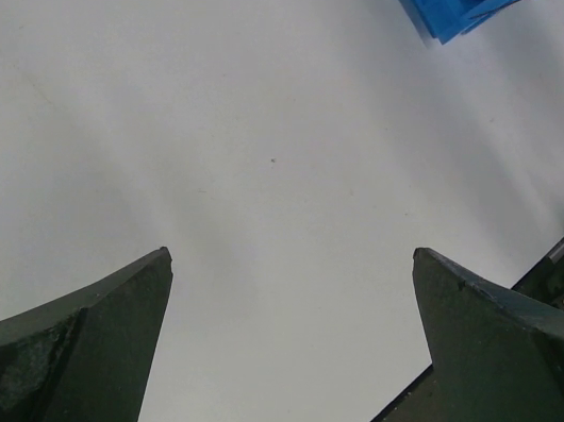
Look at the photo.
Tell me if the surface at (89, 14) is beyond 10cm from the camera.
Yep
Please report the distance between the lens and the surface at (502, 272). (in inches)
17.3in
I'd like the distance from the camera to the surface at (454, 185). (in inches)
17.1in
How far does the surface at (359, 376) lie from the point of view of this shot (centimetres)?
37.4cm
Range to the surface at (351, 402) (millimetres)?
369mm
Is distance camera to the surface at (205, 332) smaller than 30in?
Yep
